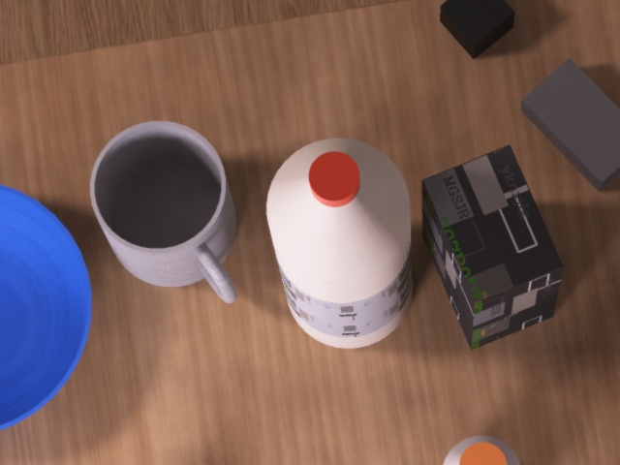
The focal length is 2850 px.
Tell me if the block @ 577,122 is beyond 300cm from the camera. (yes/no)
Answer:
no
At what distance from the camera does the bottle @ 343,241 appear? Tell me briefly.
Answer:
Maybe 171cm.
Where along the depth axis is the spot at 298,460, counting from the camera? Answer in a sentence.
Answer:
I'd estimate 194cm.
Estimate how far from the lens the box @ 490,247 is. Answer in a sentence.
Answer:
I'd say 181cm.
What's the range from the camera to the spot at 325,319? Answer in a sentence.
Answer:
The spot at 325,319 sits about 187cm away.
